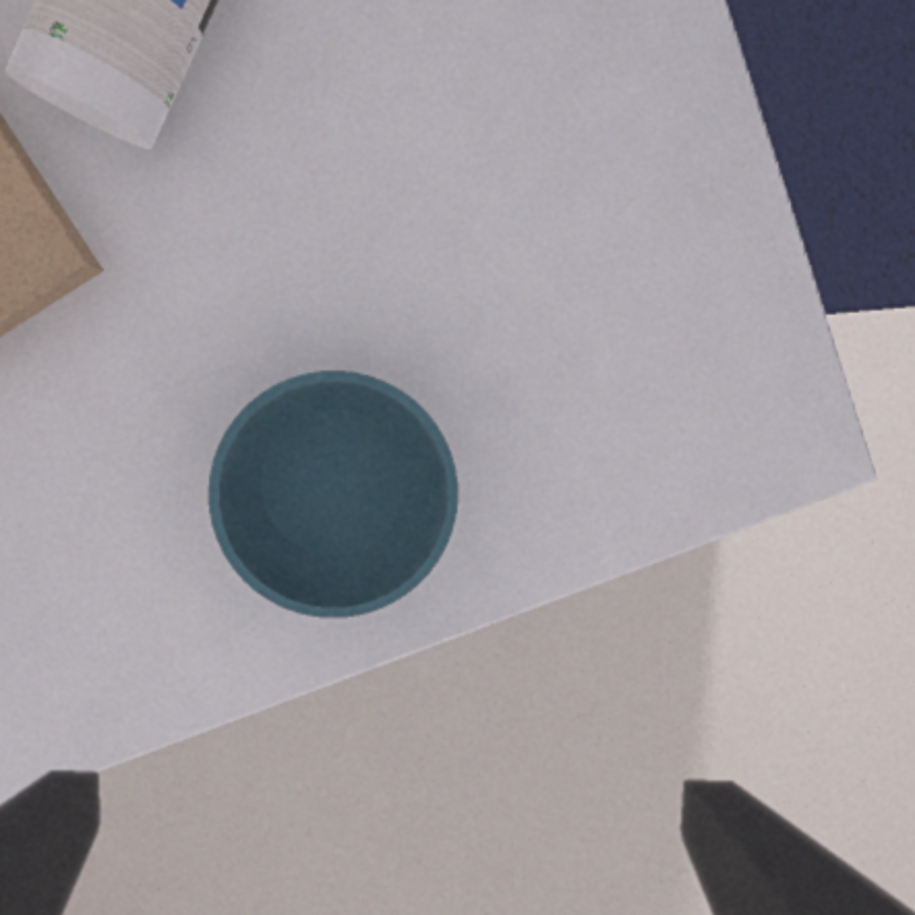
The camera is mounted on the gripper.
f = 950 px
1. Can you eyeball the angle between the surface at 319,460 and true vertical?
Approximately 90 deg
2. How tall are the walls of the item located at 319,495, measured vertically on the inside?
Approximately 4 centimetres
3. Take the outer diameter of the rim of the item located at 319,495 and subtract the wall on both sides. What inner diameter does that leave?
Approximately 8 centimetres
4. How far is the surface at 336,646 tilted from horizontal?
Approximately 0 deg
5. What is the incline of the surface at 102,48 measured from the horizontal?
Approximately 15 deg
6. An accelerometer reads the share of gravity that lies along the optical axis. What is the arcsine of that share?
Approximately 81 deg
